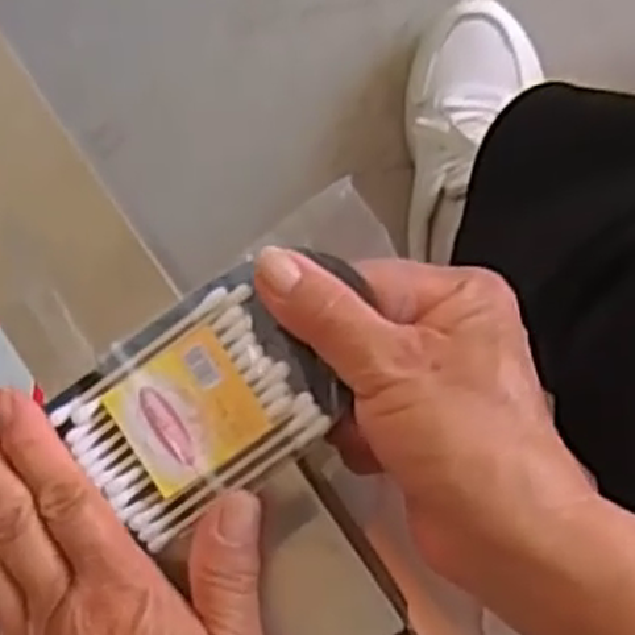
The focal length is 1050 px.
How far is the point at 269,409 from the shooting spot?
0.33m

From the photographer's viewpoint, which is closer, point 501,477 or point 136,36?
point 501,477

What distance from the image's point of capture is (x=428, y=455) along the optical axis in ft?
0.98

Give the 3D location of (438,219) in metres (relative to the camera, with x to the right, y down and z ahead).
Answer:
(0.076, -0.062, 0.701)

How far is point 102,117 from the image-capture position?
31.92 inches

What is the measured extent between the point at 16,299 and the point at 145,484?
7.6 centimetres

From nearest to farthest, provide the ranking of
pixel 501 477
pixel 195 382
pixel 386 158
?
pixel 501 477 < pixel 195 382 < pixel 386 158

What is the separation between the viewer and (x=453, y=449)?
0.964 ft

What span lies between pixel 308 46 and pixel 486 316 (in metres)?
0.53

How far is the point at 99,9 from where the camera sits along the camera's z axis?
831 mm

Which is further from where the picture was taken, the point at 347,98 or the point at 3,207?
the point at 347,98

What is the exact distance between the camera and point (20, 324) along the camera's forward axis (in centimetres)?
34.7

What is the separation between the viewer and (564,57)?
0.79m

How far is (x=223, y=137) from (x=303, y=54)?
8.3 centimetres

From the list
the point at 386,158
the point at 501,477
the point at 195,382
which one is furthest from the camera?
the point at 386,158

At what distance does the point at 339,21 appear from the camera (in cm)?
80.4

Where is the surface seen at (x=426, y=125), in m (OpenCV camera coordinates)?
(0.069, -0.124, 0.719)

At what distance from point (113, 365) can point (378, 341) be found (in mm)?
89

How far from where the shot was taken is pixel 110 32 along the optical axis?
0.83 metres

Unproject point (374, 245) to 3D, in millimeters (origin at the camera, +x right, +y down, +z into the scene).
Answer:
(17, -22, 333)

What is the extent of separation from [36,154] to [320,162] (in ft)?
1.54

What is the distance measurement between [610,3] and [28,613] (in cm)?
63.8

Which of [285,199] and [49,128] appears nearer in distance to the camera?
[49,128]
